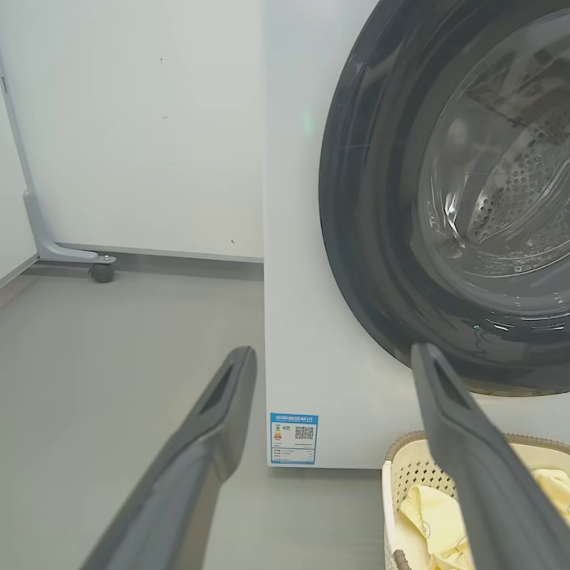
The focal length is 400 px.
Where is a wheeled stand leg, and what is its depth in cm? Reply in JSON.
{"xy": [59, 254], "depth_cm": 101.2}
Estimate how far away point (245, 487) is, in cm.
56.0
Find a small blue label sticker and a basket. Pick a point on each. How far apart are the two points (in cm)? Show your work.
Small blue label sticker: pixel (291, 427), depth ≈ 52.3 cm
Basket: pixel (411, 468), depth ≈ 50.9 cm
Gap across the image ≈ 16.0 cm
Depth gap = 52.3 − 50.9 = 1.4 cm
Total distance = √(gap across the image² + depth gap²) = √(16.0² + 1.4²) = 16.1 cm
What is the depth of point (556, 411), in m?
0.523
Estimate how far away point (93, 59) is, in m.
0.811
